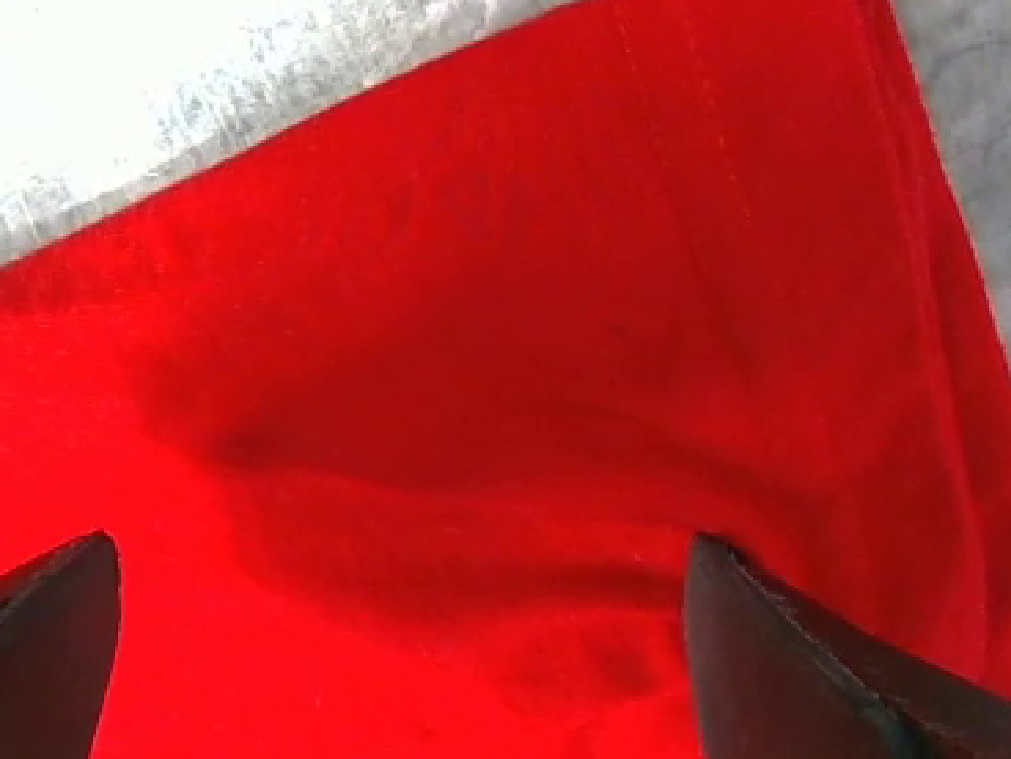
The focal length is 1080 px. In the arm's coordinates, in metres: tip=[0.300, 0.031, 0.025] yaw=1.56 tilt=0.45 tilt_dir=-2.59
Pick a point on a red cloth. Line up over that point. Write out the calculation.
Red cloth: at (402, 394)
Where the gripper would land: (414, 528)
Gap right in the picture ~ -0.001 m
Gap up in the picture ~ 0.021 m
Picture right, in the arm's axes = (cos(yaw), sin(yaw)) = (cos(1.56), sin(1.56)) = (0.011, 1.000)
Picture up, in the arm's axes = (-sin(yaw), cos(yaw)) = (-1.000, 0.011)
Move = gap right * picture right + gap up * picture up = -0.001 * (0.011, 1.000) + 0.021 * (-1.000, 0.011) = (-0.021, -0.001) m
New position = tip + move = (0.300, 0.031) + (-0.021, -0.001) = (0.279, 0.030) m
Distance to move = sqrt((-0.021)**2 + (-0.001)**2) = 0.021 m
Lined up already (within 0.02 m)? 0.021 >= 0.02, so no
